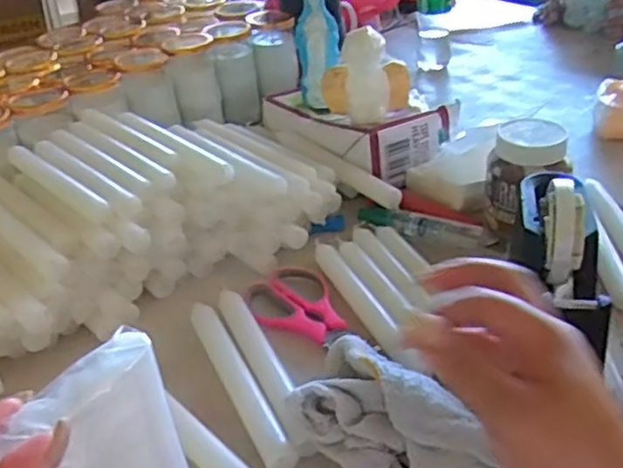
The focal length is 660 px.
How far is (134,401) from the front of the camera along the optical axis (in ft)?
0.917

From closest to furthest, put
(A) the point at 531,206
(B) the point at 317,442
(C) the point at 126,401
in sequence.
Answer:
(C) the point at 126,401 < (B) the point at 317,442 < (A) the point at 531,206

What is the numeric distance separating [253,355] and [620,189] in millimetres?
499

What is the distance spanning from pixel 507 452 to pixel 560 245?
0.232 meters

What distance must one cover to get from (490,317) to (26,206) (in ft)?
1.628

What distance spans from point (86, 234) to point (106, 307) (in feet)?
0.225

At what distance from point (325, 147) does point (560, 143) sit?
0.268 m

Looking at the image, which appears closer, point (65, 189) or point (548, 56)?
point (65, 189)

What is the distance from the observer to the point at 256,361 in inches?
21.22

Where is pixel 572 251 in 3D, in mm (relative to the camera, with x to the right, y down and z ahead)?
(190, 12, 484)

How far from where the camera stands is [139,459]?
11.65 inches

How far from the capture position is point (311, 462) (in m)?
0.453

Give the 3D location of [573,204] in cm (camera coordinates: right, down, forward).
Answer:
(19.0, -2.1, 48.3)

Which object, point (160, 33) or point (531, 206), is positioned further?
point (160, 33)

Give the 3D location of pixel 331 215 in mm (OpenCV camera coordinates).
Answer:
(22, -21, 743)

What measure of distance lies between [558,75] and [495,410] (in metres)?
0.845

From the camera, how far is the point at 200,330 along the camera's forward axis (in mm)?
579

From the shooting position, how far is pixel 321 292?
0.622 metres

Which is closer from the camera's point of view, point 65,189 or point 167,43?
point 65,189

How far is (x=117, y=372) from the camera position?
27.3cm

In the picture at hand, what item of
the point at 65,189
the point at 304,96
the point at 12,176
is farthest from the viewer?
the point at 304,96

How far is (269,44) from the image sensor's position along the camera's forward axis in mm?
994

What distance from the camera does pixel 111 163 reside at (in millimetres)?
656
